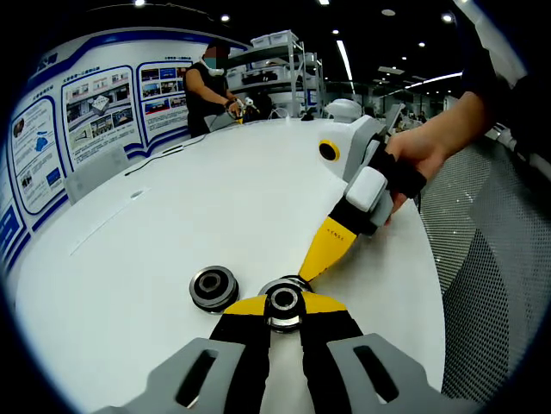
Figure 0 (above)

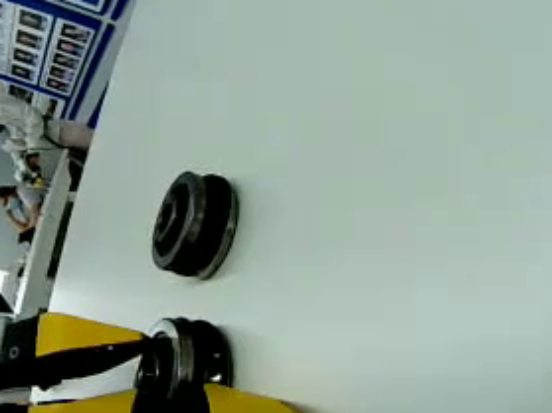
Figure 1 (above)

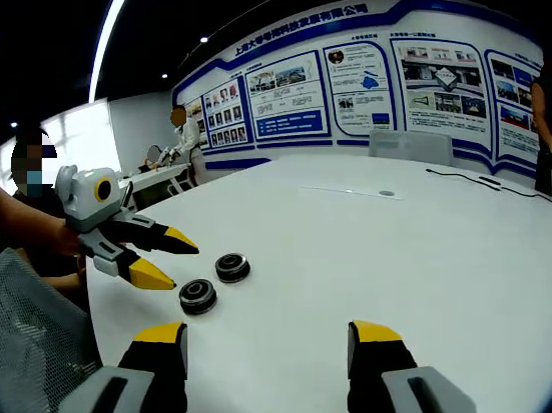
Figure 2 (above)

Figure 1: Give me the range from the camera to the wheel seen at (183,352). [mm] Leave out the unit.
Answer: 123
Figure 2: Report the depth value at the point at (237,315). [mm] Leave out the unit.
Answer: 192
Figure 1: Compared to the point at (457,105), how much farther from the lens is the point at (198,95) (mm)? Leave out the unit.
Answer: 163
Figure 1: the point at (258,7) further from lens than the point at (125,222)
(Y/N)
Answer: N
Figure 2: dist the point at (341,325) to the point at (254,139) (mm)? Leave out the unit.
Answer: 2955
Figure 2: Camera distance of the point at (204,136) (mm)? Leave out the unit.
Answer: 3569
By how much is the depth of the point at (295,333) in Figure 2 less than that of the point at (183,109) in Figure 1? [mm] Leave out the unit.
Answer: 106
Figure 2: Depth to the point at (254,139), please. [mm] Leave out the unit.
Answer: 2898
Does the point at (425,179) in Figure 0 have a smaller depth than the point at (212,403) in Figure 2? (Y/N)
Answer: N
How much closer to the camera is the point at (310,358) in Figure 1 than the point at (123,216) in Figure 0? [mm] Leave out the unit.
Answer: 178
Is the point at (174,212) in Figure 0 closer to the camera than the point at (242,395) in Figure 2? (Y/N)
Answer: N
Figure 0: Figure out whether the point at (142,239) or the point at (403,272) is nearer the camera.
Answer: point at (403,272)
